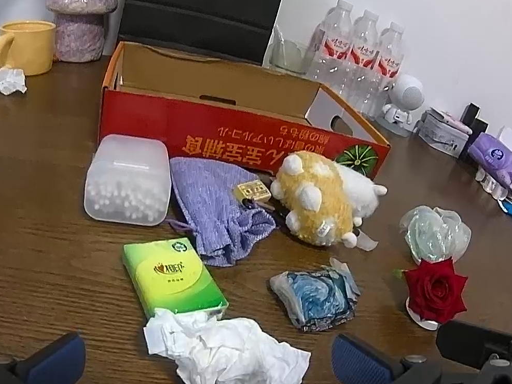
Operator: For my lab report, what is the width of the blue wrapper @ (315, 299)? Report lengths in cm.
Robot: 4.6 cm
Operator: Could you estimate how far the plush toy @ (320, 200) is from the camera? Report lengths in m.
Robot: 0.310 m
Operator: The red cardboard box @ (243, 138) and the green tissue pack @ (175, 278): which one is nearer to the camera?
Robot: the green tissue pack
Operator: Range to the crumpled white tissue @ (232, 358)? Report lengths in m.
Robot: 0.197 m
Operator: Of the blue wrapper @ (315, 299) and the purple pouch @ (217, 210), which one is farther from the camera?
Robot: the purple pouch
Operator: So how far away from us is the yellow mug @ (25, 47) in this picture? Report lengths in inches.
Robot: 19.2 in
